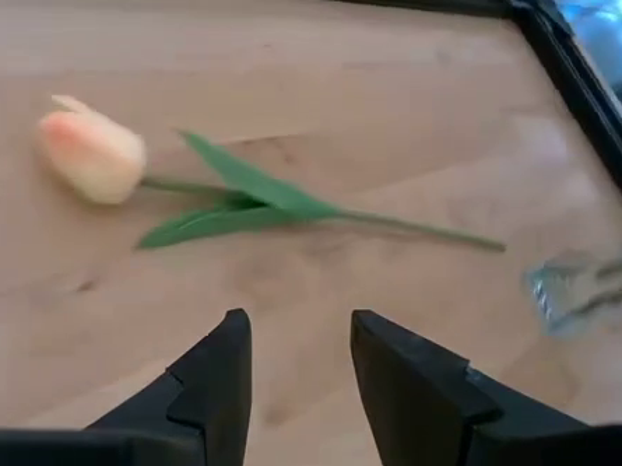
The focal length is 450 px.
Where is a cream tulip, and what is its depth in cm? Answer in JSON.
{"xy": [92, 151], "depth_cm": 18.8}
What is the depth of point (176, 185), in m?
0.225
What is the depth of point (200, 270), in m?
0.219
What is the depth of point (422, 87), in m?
0.395
